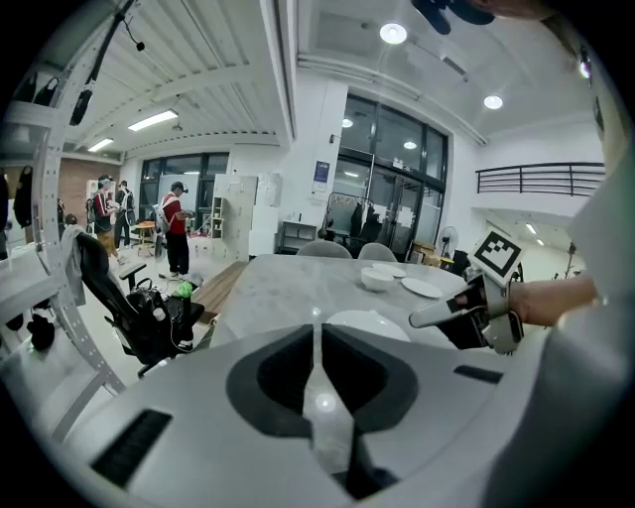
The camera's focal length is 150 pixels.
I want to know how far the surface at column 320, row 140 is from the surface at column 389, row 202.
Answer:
2.31 metres
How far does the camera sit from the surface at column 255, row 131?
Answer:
2.56 metres
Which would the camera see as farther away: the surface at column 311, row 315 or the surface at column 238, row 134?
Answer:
the surface at column 238, row 134
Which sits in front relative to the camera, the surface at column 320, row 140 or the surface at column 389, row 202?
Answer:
the surface at column 320, row 140
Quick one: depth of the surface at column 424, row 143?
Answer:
3.36 metres
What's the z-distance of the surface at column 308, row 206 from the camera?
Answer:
3.19 metres
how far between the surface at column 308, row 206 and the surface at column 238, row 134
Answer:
2.30 metres
